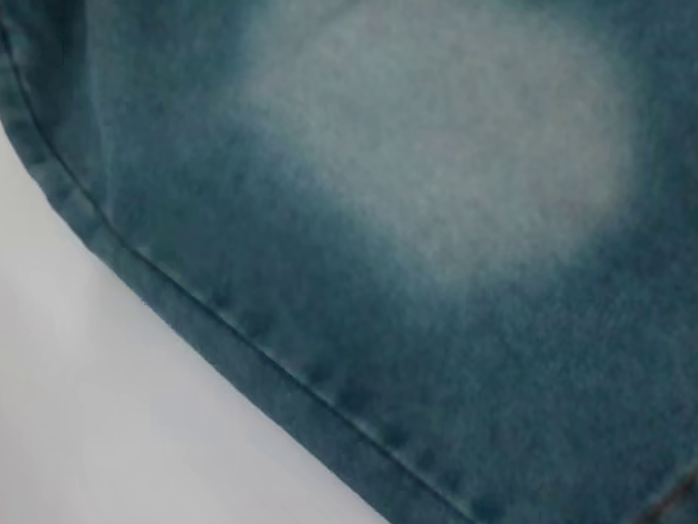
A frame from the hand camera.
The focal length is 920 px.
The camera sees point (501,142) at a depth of twenty-eight centimetres.
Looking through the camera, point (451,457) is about twenty-five centimetres away.
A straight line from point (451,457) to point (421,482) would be one centimetre long.
